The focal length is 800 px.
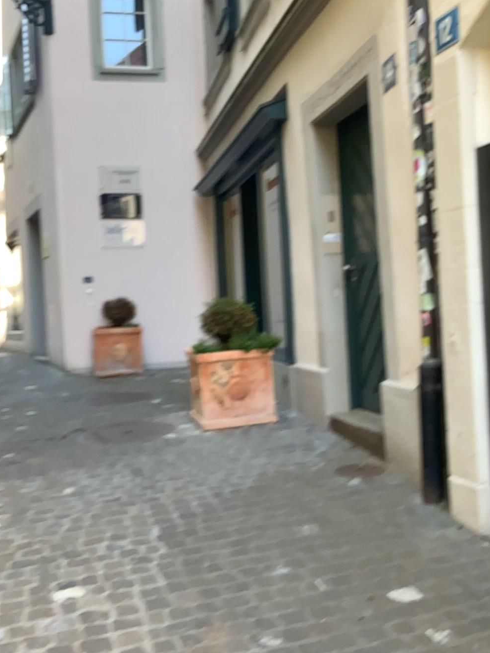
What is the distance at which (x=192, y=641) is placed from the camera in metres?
2.67

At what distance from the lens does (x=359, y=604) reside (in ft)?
9.48

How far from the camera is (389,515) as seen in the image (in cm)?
377

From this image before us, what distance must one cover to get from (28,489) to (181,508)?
976 millimetres

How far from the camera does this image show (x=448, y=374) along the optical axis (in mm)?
3722

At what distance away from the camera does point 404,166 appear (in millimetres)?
4042

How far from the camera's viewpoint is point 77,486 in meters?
4.44

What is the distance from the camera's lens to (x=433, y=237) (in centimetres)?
377

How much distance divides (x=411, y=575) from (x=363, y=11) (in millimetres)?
3046

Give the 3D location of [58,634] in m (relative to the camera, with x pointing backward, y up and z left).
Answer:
(-2.77, -1.06, 0.64)

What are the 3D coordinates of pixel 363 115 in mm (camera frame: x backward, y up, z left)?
(-4911, 1316, -735)

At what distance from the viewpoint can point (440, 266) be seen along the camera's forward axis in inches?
147

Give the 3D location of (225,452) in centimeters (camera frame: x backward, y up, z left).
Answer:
(-494, -78, 12)

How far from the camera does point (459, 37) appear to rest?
3.47 meters
